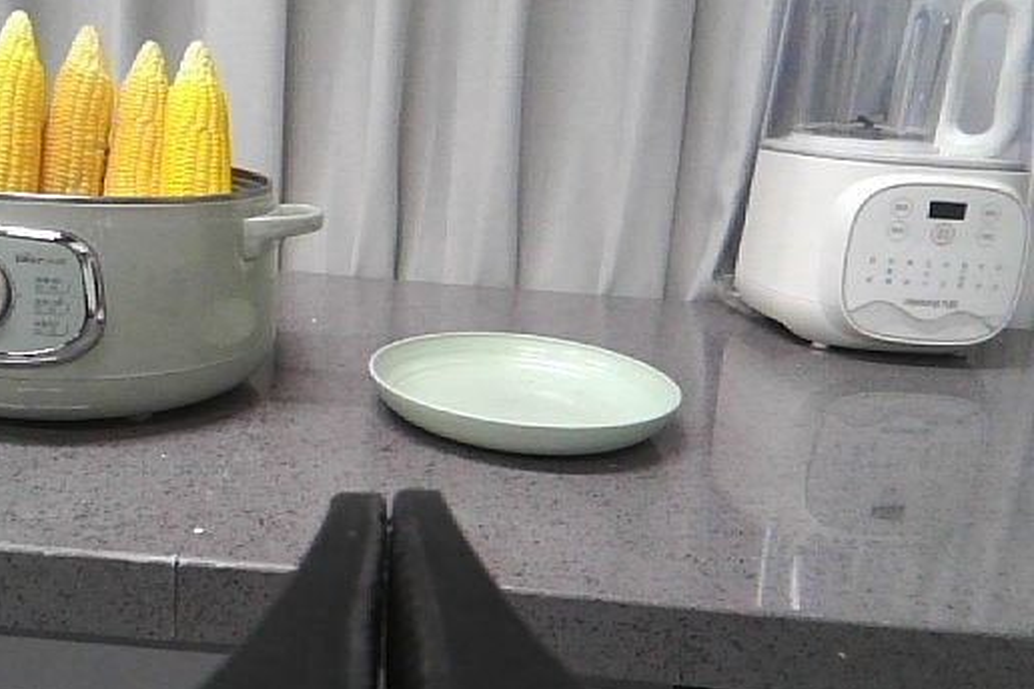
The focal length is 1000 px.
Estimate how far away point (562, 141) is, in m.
1.039
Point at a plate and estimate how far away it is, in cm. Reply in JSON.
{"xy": [493, 389], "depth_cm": 67.5}
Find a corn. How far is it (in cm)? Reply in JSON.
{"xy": [7, 113], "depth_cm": 64.7}
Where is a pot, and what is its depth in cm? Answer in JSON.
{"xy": [21, 307], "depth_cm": 52.2}
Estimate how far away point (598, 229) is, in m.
1.043
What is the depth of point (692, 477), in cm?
56.9
